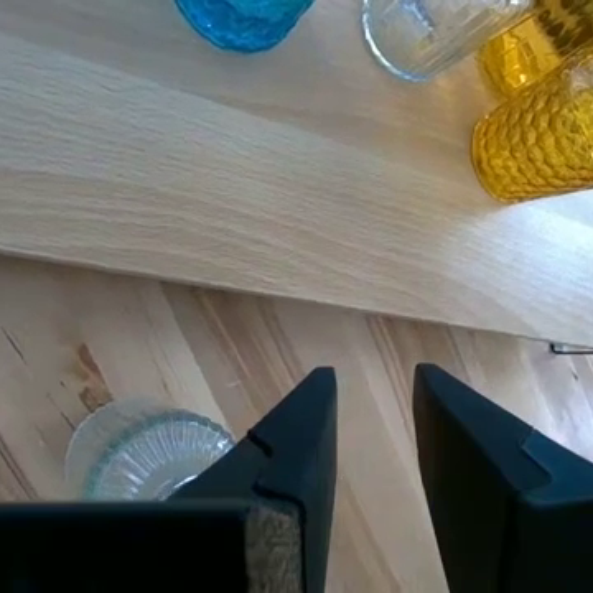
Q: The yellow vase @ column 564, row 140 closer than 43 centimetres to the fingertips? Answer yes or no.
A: yes
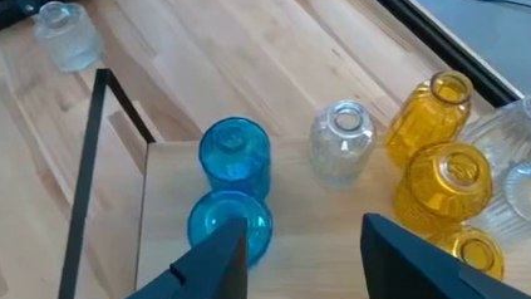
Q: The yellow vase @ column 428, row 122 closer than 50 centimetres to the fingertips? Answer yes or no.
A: yes
